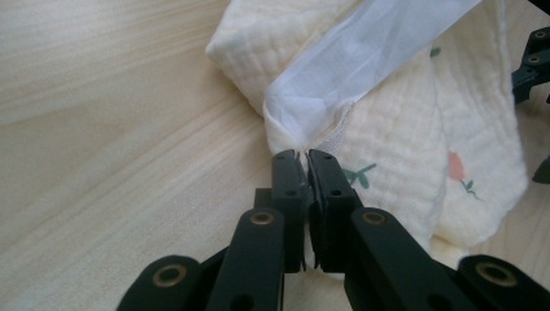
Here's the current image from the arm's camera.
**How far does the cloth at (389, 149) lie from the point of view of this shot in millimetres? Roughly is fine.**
129 millimeters

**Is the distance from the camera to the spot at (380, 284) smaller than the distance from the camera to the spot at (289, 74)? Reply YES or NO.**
YES

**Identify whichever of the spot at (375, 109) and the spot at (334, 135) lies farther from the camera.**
The spot at (375, 109)

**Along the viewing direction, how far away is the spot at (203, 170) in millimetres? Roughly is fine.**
117 millimeters

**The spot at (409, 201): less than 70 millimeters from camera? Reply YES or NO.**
NO

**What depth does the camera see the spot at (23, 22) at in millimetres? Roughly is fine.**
126 millimeters

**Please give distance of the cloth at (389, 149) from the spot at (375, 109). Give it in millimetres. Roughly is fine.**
25 millimeters

